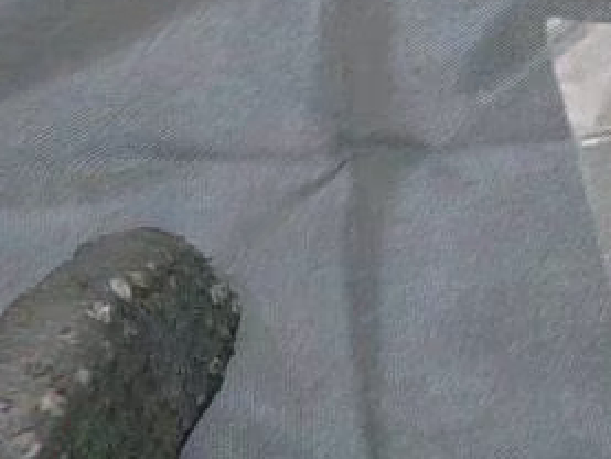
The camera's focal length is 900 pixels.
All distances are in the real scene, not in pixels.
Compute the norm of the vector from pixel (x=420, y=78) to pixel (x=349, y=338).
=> 4.0 centimetres
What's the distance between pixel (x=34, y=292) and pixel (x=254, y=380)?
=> 2.9 centimetres
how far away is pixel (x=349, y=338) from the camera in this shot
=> 10.3 centimetres
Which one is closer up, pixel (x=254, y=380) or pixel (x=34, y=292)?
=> pixel (x=34, y=292)
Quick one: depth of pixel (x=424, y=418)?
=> 9.8 centimetres
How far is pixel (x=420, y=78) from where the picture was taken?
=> 12.2 centimetres
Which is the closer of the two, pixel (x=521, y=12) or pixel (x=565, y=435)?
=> pixel (x=565, y=435)
